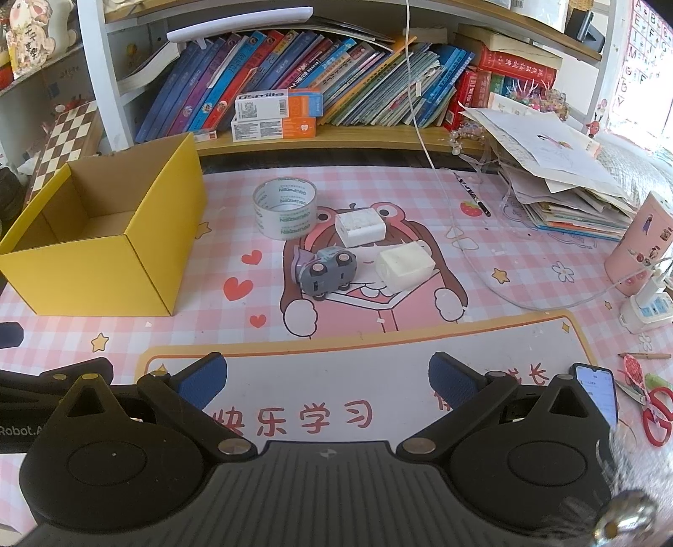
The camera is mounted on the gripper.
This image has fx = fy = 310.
the spot at (502, 308) range from camera	32.4 cm
excess range of the spot at (520, 255) relative to the spot at (277, 327)	7.7 cm
the spot at (88, 138) depth value	40.4 cm
the spot at (290, 263) depth value	36.4 cm
3D distance between the spot at (88, 138) and the spot at (220, 296)	42.8 cm
nearer of the spot at (220, 296) and the spot at (233, 367)	the spot at (233, 367)
the spot at (502, 308) ↔ the spot at (233, 367) distance	30.1 cm
